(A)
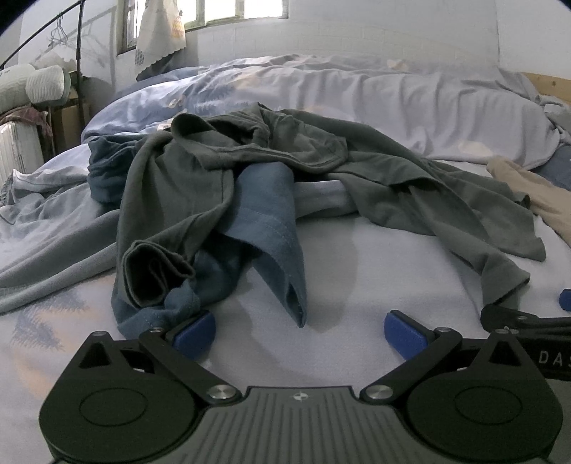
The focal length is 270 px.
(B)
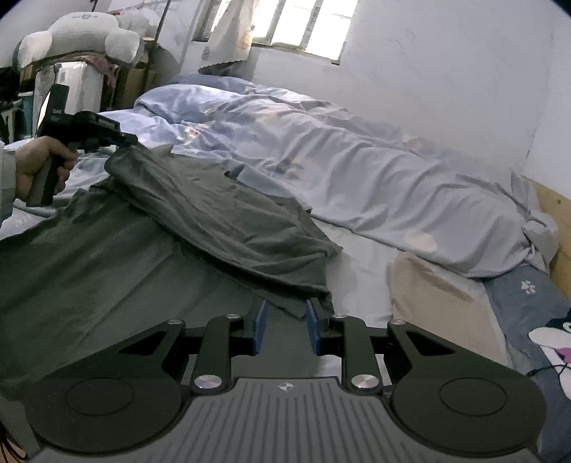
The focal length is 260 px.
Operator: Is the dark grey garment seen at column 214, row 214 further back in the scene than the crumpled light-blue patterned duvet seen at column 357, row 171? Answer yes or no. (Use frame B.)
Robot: No.
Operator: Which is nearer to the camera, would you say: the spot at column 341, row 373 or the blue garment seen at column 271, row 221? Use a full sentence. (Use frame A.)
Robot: It looks like the spot at column 341, row 373 is nearer.
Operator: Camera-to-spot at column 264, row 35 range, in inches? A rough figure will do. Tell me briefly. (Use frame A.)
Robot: It's about 36 inches away.
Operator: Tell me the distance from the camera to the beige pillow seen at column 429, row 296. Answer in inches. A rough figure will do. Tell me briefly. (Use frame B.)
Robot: Around 17 inches.
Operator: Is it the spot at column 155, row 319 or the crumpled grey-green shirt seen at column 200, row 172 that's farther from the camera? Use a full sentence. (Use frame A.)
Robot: The crumpled grey-green shirt seen at column 200, row 172 is further.
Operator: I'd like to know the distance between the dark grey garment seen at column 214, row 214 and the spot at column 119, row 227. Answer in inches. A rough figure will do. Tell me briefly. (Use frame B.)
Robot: ~6 inches
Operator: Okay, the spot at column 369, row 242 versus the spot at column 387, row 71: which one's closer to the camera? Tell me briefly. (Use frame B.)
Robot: The spot at column 369, row 242, I think.
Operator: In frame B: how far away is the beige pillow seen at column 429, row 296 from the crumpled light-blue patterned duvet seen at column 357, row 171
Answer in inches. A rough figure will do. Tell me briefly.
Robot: About 19 inches, straight-line.
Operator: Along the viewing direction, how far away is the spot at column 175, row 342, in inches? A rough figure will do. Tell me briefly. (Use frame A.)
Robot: Approximately 4 inches.
